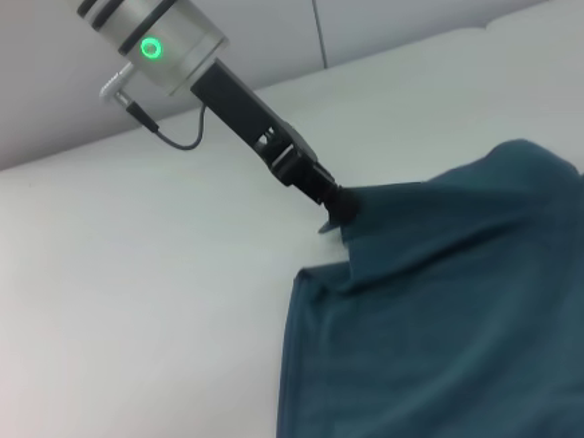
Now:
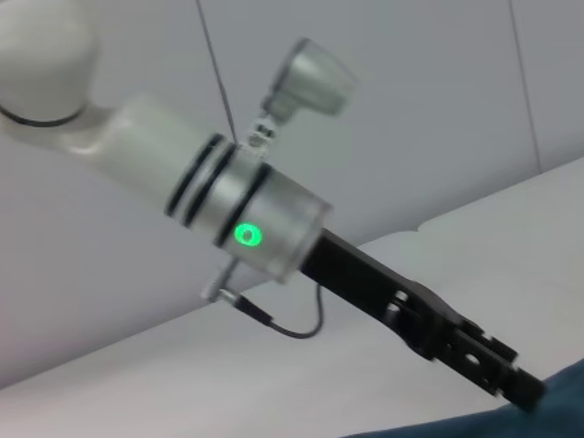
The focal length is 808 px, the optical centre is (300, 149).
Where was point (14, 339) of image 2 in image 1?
[62, 108]
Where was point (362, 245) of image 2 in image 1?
[423, 40]
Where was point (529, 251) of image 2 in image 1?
out of view
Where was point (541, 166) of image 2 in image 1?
out of view
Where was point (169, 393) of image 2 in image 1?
[214, 176]
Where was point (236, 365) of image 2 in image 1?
hidden
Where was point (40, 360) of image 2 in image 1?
[89, 131]
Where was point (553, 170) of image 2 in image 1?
out of view
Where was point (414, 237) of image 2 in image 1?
[480, 36]
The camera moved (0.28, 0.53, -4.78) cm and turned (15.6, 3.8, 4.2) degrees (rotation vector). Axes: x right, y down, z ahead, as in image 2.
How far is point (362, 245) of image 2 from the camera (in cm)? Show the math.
Same point in image 1: (423, 40)
Lens distortion: small
With the camera's turn undone = (423, 40) rotated by (-15.6, -3.8, -4.2) degrees = (368, 255)
Parallax in y = 255 - 245 = 10 px
Pixels from centre = 255 - 149 = 106 px
Depth = (focal length * move down - pixels from centre * move ahead) / parallax = (808 * 0.53 - 106 * (-4.78)) / 10 = (428.24 - (-506.68)) / 10 = 934.92 / 10 = 93.5 cm
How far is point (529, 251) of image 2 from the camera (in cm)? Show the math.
Same point in image 1: out of view, so can't triangulate
Estimated depth ≈ 80.8 cm
